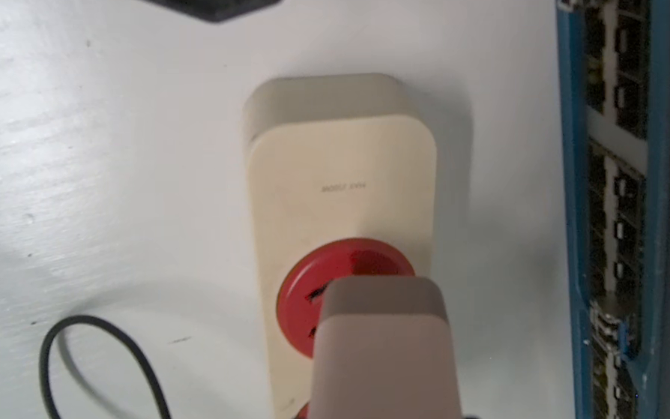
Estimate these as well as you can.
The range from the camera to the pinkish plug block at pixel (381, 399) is 88 millimetres.
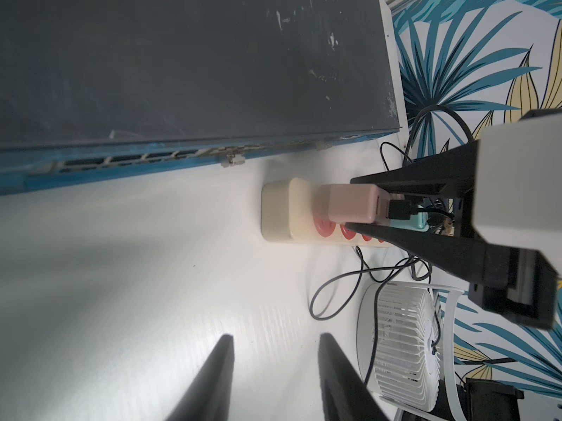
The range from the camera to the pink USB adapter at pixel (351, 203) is 167 millimetres.
